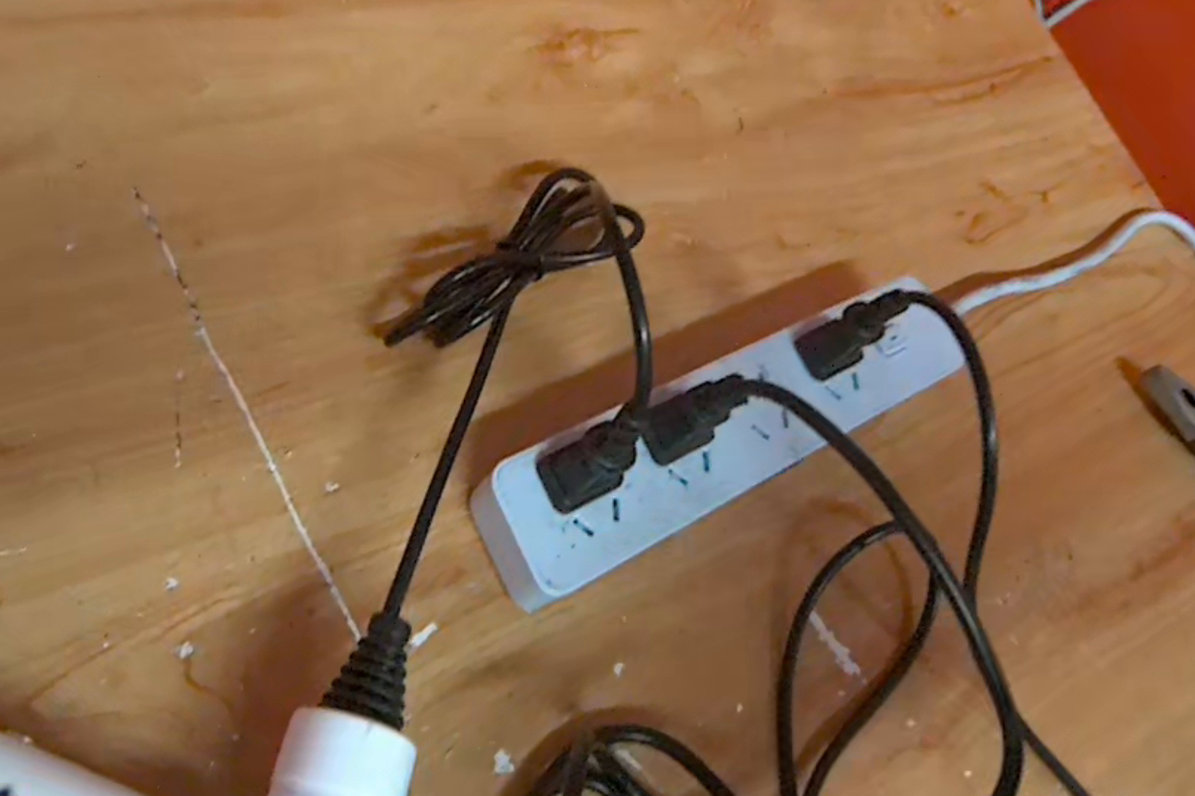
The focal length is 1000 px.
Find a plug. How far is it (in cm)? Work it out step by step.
Pixel: (849, 334)
Edges: (804, 363), (911, 303)
Size in the image = √((911 − 804)² + (363 − 303)²) = 123 px
Actual size ≈ 4.5 cm
Distance from the camera = focal length × actual size / size in the image = 1000 × 4.5 / 123 = 36.6 cm
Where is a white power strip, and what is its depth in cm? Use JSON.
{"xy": [552, 550], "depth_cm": 31.9}
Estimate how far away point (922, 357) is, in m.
0.420
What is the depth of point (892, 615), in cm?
38.7
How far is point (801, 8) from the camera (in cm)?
53.9
